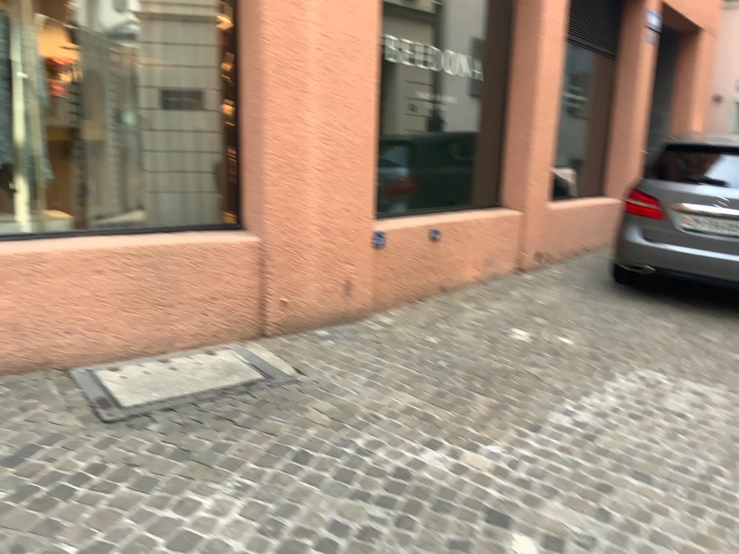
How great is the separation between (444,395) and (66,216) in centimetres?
246

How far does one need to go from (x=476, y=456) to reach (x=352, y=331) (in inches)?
62.6

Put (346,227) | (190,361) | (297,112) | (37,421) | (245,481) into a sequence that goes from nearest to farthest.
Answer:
(245,481) < (37,421) < (190,361) < (297,112) < (346,227)

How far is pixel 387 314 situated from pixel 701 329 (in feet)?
8.46

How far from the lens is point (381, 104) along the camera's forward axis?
470 centimetres

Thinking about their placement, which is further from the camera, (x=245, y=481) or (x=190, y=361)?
(x=190, y=361)

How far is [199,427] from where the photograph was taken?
269 centimetres

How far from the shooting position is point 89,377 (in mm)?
3121

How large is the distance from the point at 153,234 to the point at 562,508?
2769mm

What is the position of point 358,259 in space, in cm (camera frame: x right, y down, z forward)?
(-4, -12, 424)

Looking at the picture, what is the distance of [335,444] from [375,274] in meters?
1.92

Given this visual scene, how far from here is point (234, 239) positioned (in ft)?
12.2

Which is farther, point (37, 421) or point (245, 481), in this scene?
point (37, 421)

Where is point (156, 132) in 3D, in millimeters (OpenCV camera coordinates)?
(-1278, -891, 3775)

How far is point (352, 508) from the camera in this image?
2.24m

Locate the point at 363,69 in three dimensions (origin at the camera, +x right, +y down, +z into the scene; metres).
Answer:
(0.00, -1.33, 3.93)

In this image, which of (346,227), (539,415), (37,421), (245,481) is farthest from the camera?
(346,227)

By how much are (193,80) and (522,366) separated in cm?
272

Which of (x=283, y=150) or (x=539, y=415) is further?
(x=283, y=150)

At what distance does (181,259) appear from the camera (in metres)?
3.53

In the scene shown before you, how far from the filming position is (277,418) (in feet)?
9.28

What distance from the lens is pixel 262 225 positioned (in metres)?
3.88

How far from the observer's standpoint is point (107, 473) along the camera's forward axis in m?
2.28
